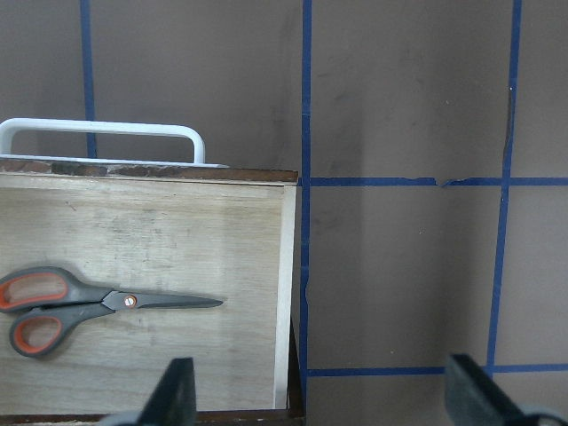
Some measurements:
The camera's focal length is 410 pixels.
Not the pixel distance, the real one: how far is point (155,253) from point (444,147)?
13.4 in.
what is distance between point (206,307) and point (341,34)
12.9 in.
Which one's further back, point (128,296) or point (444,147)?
Point (444,147).
